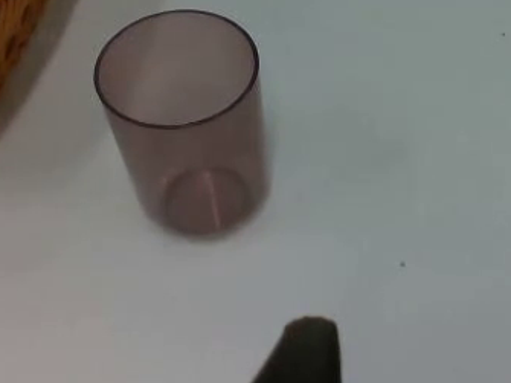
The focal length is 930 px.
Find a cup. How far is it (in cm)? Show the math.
Location: (177, 89)
Edges: (173, 12), (187, 232)
Apparent span = √((187 − 173)² + (232 − 12)²) = 220 px
Physical span ≈ 10.4 cm
Distance from the camera = focal length × physical span / apparent span = 930 × 10.4 / 220 = 44.0 cm
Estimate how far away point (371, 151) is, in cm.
48.9
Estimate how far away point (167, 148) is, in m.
0.39
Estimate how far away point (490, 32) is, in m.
0.55
